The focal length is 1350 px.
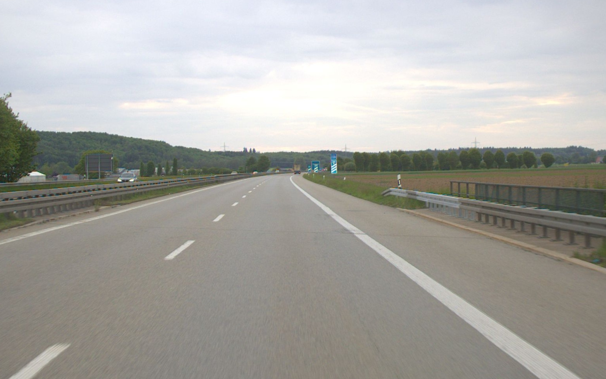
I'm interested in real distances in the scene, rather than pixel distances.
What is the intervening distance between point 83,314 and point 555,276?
8.26 meters

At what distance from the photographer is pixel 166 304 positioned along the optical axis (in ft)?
51.3

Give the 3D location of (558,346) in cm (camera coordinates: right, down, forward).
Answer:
(227, 139, 1201)

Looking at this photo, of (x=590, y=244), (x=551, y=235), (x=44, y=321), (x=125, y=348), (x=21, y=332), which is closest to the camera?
(x=125, y=348)

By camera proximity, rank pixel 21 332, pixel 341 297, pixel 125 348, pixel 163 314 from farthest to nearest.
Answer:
pixel 341 297, pixel 163 314, pixel 21 332, pixel 125 348

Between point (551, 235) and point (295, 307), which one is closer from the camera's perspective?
point (295, 307)

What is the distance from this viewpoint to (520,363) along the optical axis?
35.9 ft

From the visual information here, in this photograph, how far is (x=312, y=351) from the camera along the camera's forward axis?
11499mm

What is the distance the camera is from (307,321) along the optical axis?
1391cm

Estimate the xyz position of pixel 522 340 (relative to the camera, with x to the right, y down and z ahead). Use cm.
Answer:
(203, 138, 1244)

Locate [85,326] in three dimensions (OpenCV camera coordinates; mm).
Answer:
(-2146, 1342, 13249)

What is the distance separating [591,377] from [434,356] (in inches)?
61.6

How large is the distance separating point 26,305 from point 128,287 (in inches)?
99.5

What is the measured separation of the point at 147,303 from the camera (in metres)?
15.6

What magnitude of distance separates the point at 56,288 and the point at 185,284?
192cm

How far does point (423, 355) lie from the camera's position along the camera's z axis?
11350 mm

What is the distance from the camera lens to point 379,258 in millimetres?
24201

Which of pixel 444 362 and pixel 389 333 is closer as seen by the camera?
pixel 444 362

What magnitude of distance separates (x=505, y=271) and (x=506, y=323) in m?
7.23

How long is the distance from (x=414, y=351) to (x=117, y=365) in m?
2.62

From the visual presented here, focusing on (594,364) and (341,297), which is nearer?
(594,364)

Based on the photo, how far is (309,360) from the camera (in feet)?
35.8

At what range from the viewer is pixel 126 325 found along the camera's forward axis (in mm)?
13349
